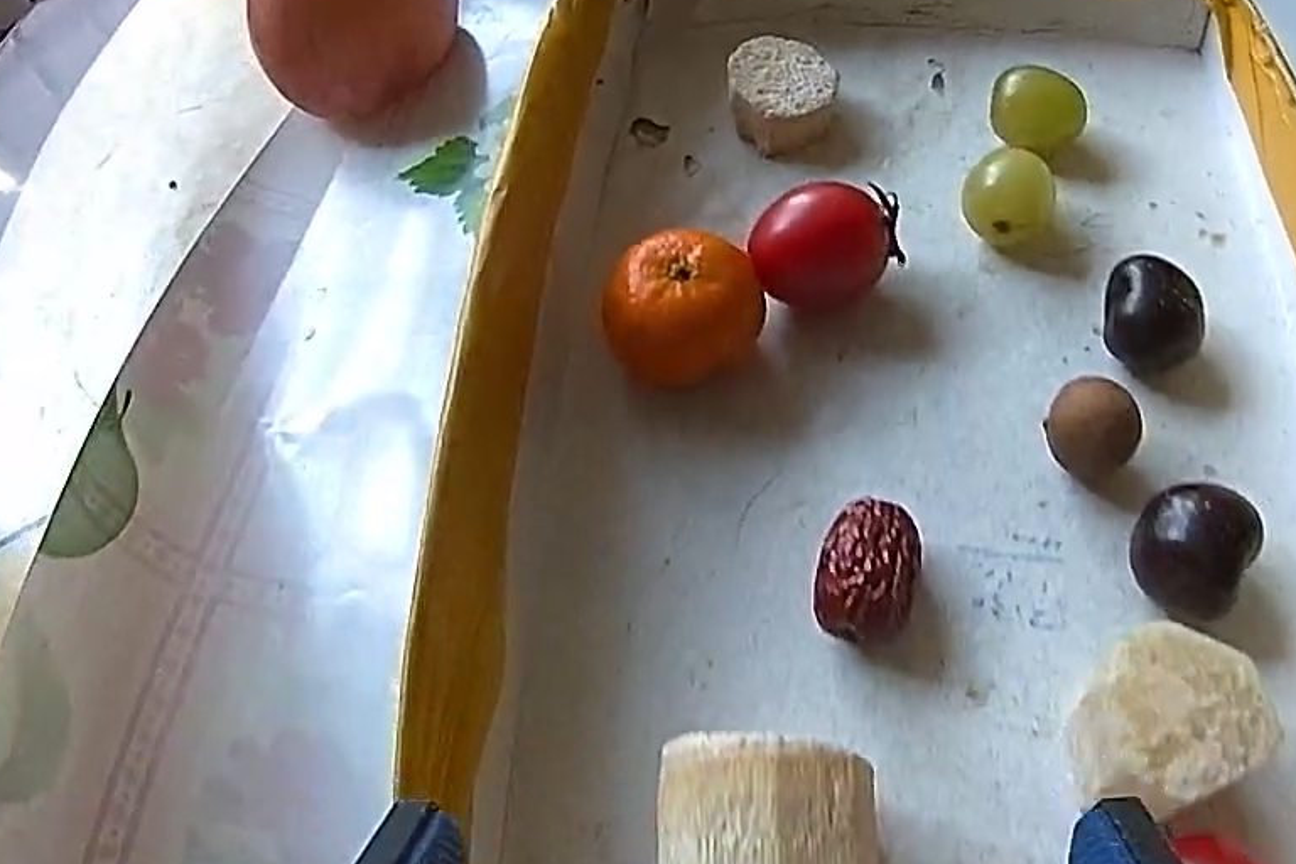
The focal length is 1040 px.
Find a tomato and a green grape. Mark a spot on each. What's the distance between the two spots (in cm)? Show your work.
Tomato: at (820, 245), depth ≈ 22.7 cm
Green grape: at (1036, 108), depth ≈ 25.2 cm
Offset in the image plane ≈ 7.6 cm
Depth offset = 25.2 - 22.7 = 2.5 cm
Distance = √(offset in the image plane² + depth offset²) = √(7.6² + 2.5²) = 8.0 cm
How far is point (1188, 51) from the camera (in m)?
0.282
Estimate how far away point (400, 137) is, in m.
0.289
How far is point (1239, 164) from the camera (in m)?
0.261
